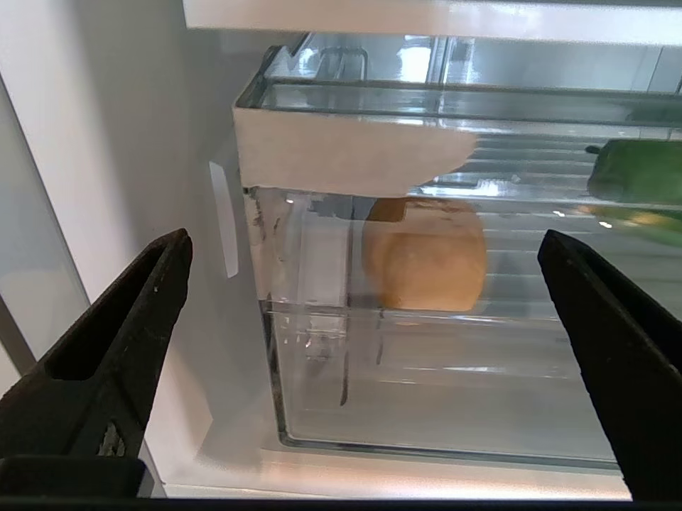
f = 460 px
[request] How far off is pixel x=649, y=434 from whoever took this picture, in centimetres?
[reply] 8
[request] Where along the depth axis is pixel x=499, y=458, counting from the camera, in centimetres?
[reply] 24
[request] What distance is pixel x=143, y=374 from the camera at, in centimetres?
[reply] 9
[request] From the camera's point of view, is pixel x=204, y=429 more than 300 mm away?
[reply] No
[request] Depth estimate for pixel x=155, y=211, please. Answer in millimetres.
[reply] 166
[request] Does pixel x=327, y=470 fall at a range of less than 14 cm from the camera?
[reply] No
